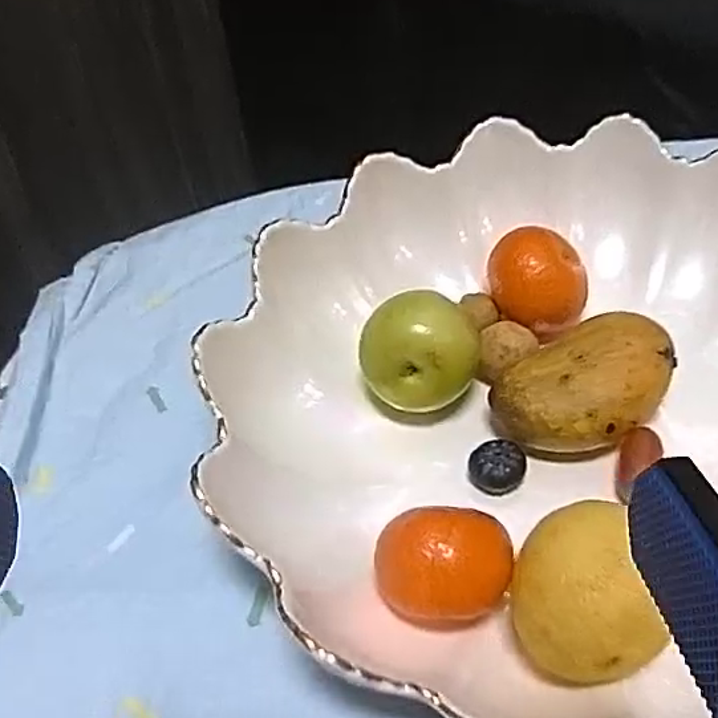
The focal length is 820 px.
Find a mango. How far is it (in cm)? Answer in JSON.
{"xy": [585, 381], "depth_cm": 28.8}
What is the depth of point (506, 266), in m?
0.336
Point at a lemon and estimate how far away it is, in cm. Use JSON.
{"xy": [585, 593], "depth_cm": 20.6}
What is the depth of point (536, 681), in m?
0.222
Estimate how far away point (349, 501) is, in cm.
29.3
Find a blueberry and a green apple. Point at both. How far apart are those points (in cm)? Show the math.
Blueberry: at (495, 467), depth ≈ 29.0 cm
Green apple: at (413, 351), depth ≈ 30.6 cm
Gap in the image plane ≈ 5.2 cm
Depth gap = 30.6 - 29.0 = 1.6 cm
Distance = √(gap in the image plane² + depth gap²) = √(5.2² + 1.6²) = 5.4 cm
